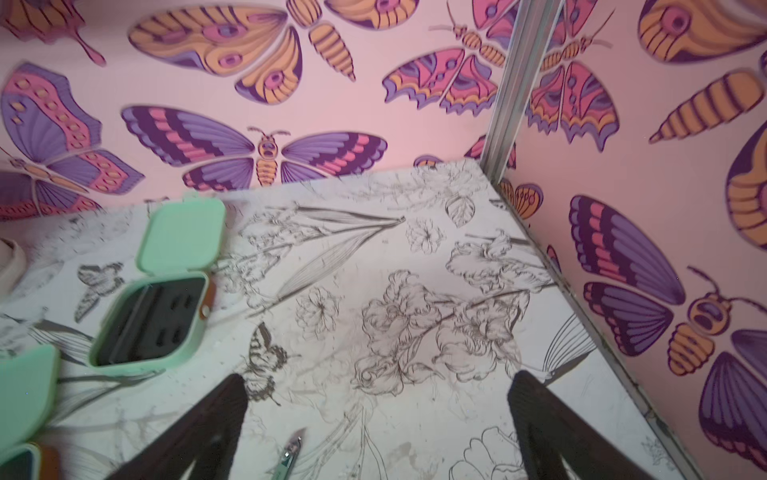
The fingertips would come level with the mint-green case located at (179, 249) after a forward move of 25.2 centimetres.
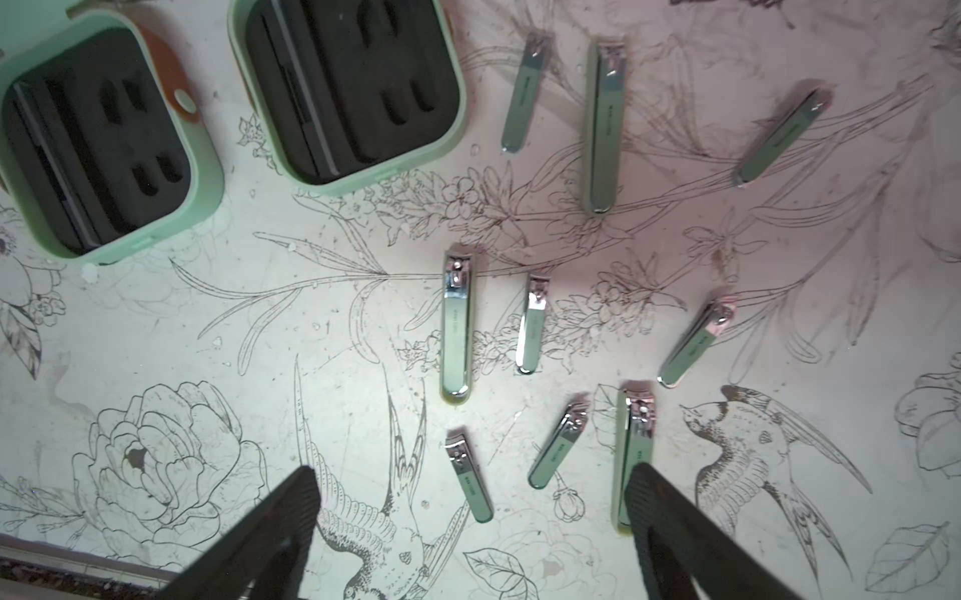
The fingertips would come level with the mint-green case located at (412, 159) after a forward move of 12.5 centimetres.
